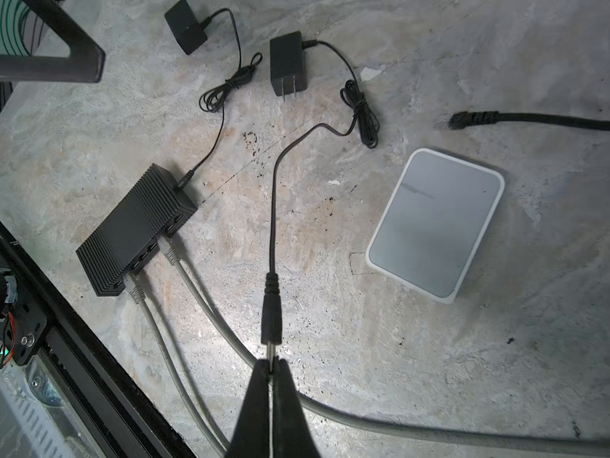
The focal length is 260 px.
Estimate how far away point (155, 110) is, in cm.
34.6
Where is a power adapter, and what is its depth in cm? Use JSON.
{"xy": [285, 63], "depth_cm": 26.7}
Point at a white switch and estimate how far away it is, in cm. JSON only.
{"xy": [436, 224], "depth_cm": 20.5}
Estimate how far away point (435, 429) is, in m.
0.199
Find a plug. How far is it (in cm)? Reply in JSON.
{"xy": [272, 313], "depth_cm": 10.1}
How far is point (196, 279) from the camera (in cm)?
28.3
